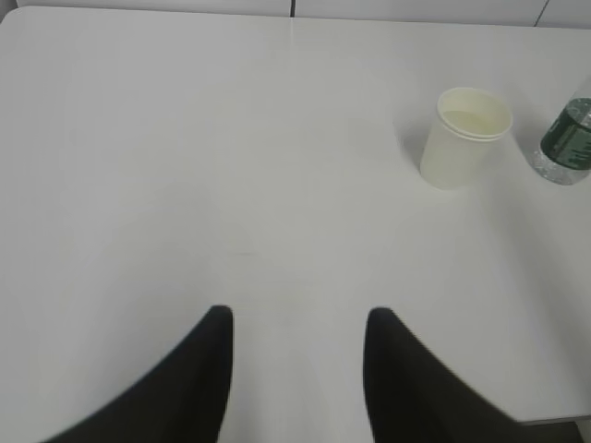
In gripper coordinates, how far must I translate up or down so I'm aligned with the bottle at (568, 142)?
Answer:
3.3cm down
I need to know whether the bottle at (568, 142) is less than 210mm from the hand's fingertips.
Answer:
Nope
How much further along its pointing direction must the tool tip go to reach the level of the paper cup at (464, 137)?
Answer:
30.5cm
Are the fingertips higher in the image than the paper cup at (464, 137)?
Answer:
Nope
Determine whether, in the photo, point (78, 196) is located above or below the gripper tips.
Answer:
Above
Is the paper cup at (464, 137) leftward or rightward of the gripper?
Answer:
Right
